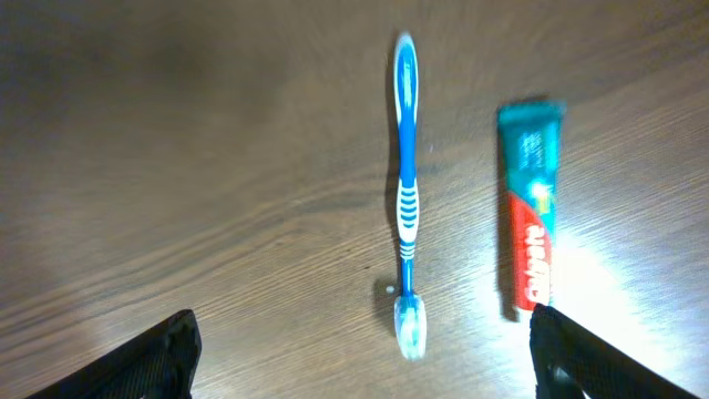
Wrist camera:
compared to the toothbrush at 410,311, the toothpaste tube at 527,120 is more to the right in this shot.
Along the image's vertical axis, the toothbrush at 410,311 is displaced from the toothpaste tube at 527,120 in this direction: down.
